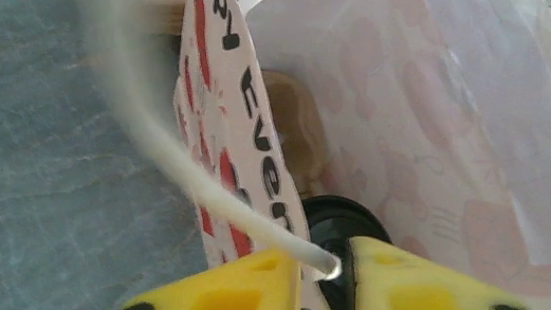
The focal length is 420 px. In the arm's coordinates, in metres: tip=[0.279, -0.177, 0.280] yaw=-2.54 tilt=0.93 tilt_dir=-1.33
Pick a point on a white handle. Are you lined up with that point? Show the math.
White handle: pixel (304, 254)
Where the gripper would land if lowered vertically: (180, 277)
Gap right in the image: about -0.009 m, after correcting for the viewing angle (in raw pixels, the point is right of the landing spot)
Gap up in the image: about 0.000 m
Image right, in the arm's axes = (cos(yaw), sin(yaw)) = (cos(-2.54), sin(-2.54)) = (-0.824, -0.566)
Image up, in the arm's axes = (-sin(yaw), cos(yaw)) = (0.566, -0.824)
Move = gap right * image right + gap up * image up = -0.009 * (-0.824, -0.566) + 0.000 * (0.566, -0.824) = (0.007, 0.005) m
Target = tip + move = (0.279, -0.177) + (0.007, 0.005) = (0.286, -0.172) m
Length of the move = sqrt(0.007^2 + 0.005^2) = 0.009 m
Lined up (within 0.02 m)? 0.009 < 0.02, so yes
